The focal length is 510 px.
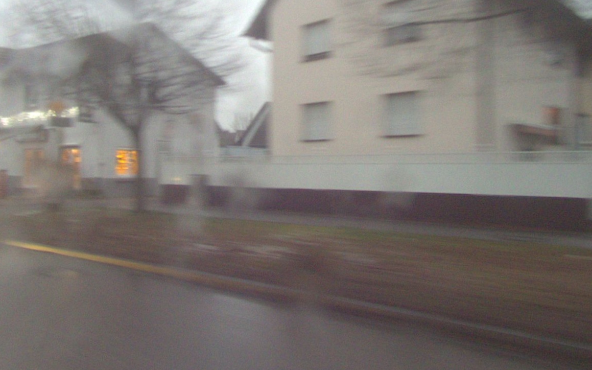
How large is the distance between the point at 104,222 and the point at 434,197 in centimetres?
822

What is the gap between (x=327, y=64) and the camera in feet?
57.5

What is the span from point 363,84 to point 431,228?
8.38 meters

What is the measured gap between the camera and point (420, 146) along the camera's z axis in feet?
51.0

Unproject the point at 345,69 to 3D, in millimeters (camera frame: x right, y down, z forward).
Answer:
(1610, -3732, 17094)

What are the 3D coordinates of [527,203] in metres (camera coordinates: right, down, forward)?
(5.23, 0.37, 12.60)

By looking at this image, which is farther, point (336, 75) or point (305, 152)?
point (336, 75)

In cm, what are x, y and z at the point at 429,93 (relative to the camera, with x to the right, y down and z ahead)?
(381, -259, 1530)

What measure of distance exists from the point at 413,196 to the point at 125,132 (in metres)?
15.7

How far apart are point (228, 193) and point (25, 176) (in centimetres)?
1598

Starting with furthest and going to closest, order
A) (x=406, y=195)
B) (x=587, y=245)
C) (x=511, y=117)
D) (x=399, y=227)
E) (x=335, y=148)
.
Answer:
1. (x=511, y=117)
2. (x=335, y=148)
3. (x=406, y=195)
4. (x=399, y=227)
5. (x=587, y=245)

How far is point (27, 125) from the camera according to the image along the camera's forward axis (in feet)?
84.5

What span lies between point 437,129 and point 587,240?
748 cm

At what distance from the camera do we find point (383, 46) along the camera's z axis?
1617 centimetres

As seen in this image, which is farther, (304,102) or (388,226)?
(304,102)

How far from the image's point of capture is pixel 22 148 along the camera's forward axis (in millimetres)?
26440

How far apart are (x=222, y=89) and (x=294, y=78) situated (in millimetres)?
4050

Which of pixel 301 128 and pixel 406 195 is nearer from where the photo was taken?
pixel 406 195

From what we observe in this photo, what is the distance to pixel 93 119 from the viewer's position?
23.7 meters

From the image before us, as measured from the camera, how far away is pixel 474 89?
14.5 m

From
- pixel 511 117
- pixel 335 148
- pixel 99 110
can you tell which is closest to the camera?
pixel 335 148

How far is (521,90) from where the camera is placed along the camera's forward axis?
17035 millimetres

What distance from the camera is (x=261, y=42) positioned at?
1907 centimetres
